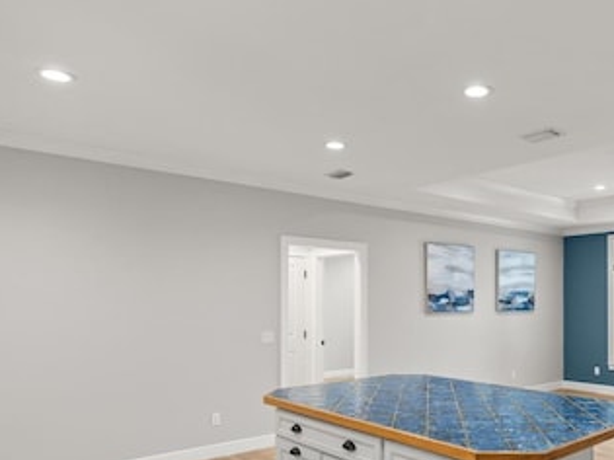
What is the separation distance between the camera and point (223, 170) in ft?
17.0

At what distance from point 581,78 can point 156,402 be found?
13.1 feet

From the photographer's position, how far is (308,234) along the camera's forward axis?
5723 mm

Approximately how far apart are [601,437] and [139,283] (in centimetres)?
382

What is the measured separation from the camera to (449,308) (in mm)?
6744

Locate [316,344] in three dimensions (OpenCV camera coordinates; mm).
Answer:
(183, 1740, 8218)

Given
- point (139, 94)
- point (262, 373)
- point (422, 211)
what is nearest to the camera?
point (139, 94)

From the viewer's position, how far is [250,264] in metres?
5.32

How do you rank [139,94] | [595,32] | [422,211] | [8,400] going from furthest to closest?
[422,211]
[8,400]
[139,94]
[595,32]

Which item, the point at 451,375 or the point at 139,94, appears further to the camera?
the point at 451,375

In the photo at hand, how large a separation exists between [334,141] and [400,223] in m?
2.55

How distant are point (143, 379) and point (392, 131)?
2.83 m

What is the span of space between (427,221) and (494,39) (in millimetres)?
4379

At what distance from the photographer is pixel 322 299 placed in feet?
29.5

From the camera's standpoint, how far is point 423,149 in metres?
4.21

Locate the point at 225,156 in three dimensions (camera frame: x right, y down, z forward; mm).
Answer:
(-613, -566, 4772)

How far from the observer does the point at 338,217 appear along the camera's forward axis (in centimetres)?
597

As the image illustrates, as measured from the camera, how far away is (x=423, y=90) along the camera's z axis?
3088mm

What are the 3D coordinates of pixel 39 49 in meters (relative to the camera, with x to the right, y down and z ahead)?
(-1.19, -0.81, 2.97)

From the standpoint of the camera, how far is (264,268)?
538cm

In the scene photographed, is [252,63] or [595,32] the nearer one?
[595,32]

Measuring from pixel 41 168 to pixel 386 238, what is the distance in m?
3.38
